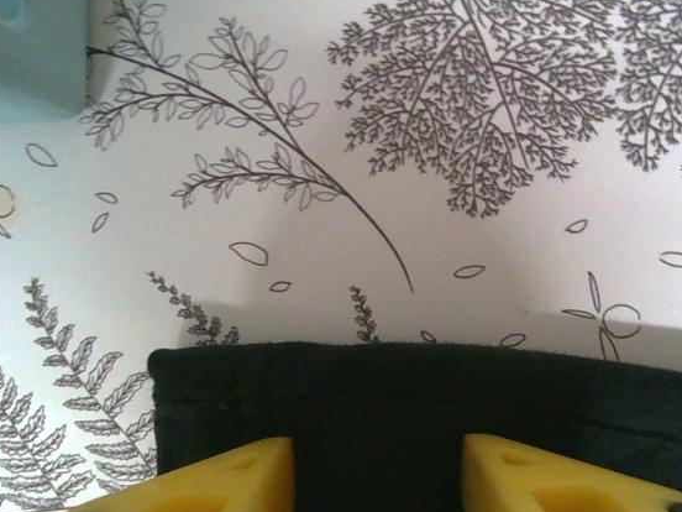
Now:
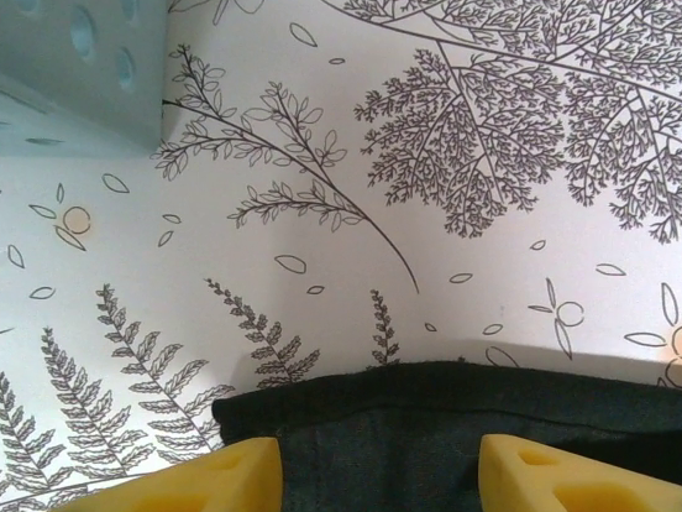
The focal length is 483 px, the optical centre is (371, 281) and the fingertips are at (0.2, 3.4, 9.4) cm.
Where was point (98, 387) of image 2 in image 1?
[29, 402]
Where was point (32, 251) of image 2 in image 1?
out of view
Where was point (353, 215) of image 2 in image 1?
[327, 189]
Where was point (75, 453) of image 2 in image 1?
[7, 478]
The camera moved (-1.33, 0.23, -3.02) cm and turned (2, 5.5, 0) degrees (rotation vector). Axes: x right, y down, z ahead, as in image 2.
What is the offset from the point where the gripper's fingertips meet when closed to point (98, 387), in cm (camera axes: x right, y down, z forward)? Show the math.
Match in image 1: (29, 402)
Lens distortion: small
Corrected for the turn = (29, 402) rotated by (-2, -5.5, 0) degrees = (-50, 430)
Parallax in x = -50 - 98 = -148 px
Pixels from centre = -50 - 371 = -421 px
Depth = (focal length × move right - pixels from centre × move ahead) / parallax = (483 × (-1.33) - (-421) × (-3.02)) / (-148) = (-642.39 - 1271.42) / (-148) = -1913.81 / (-148) = 12.9 cm
Right of the camera = (x - centre x) × depth / focal length = (98 - 371) × 12.9 / 483 = -7.3 cm
Down from the camera = (y - centre y) × depth / focal length = (387 - 281) × 12.9 / 483 = 2.8 cm
Offset = (right, down, depth) - fingertips = (-7.3, 2.8, 12.9) - (0.2, 3.4, 9.4) = (-7.5, -0.6, 3.5) cm
Between the fingers? no
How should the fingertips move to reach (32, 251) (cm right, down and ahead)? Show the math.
Match in image 1: out of view, so can't triangulate
Depth by eye ≈ 12.8 cm
Right of the camera = (x - centre x) × depth / focal length = (32 - 371) × 12.8 / 483 = -9.0 cm
Down from the camera = (y - centre y) × depth / focal length = (251 - 281) × 12.8 / 483 = -0.8 cm
Offset = (right, down, depth) - fingertips = (-9.0, -0.8, 12.8) - (0.2, 3.4, 9.4) = (-9.2, -4.2, 3.4) cm
Between the fingers? no
